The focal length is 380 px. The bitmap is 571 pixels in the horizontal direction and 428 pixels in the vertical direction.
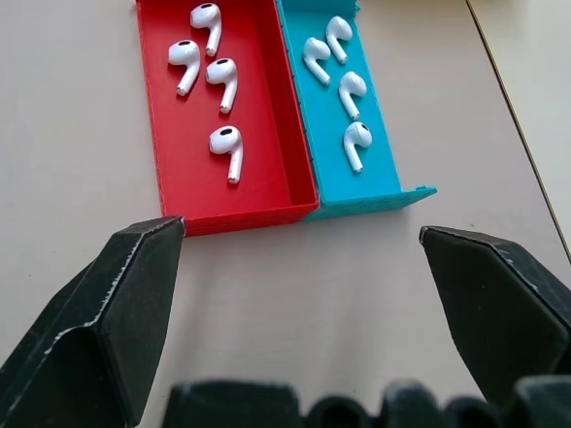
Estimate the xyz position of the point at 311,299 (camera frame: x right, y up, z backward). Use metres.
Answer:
(0.013, -0.044, -0.197)

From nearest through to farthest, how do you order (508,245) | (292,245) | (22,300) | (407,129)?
(508,245)
(22,300)
(292,245)
(407,129)

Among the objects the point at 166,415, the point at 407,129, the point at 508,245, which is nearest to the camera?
the point at 166,415

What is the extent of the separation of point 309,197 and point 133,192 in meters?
0.086

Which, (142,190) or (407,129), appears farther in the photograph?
(407,129)

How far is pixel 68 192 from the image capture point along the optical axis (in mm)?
176

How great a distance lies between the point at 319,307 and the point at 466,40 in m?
0.251

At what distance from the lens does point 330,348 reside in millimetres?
192

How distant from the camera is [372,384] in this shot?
0.633 ft

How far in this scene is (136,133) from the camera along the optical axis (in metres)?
0.196

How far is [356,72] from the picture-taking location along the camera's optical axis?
0.253 meters

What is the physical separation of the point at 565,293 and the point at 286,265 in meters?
0.142

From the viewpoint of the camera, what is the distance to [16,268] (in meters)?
0.160

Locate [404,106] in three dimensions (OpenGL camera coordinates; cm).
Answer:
(8.1, 7.4, -26.1)

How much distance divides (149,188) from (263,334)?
91 millimetres

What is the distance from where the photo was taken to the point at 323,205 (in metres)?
0.188

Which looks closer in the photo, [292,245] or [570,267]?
[292,245]

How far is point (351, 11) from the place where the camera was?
10.36 inches

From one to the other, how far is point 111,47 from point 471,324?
216 mm

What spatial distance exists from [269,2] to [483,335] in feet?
0.687

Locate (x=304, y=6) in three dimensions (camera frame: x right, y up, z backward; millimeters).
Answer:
(12, 137, -248)

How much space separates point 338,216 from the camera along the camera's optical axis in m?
0.214

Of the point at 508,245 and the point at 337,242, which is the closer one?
the point at 508,245
